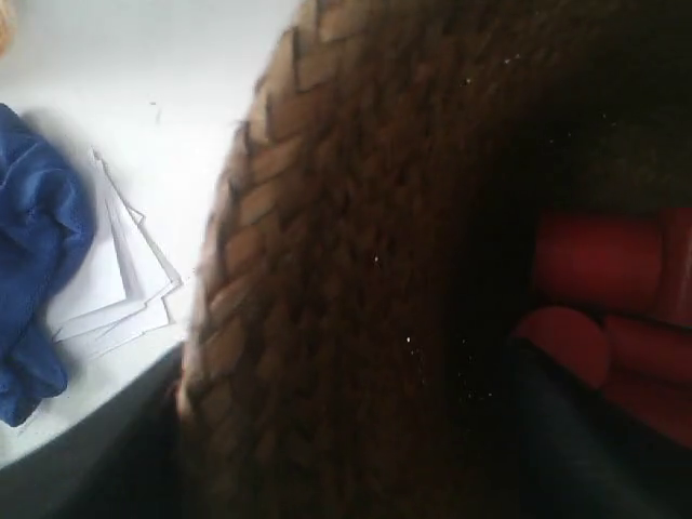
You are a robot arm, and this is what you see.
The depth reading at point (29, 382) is 35.5cm.
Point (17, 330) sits 35.3cm from the camera.
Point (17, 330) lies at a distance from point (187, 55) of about 21.8cm.
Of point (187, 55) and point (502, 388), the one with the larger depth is point (187, 55).
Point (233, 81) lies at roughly 37.1cm from the camera.
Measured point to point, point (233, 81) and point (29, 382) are 24.2cm apart.
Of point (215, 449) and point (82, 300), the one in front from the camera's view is point (215, 449).
